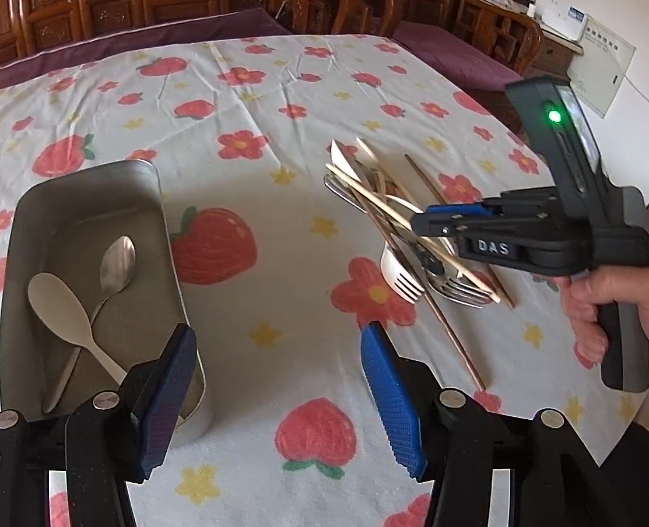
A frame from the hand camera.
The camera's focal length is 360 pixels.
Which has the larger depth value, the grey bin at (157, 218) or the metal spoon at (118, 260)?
the grey bin
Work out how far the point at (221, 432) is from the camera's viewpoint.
195 mm
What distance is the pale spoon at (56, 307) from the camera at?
196 mm
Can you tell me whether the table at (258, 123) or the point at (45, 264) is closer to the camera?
the point at (45, 264)
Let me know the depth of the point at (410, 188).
360 mm
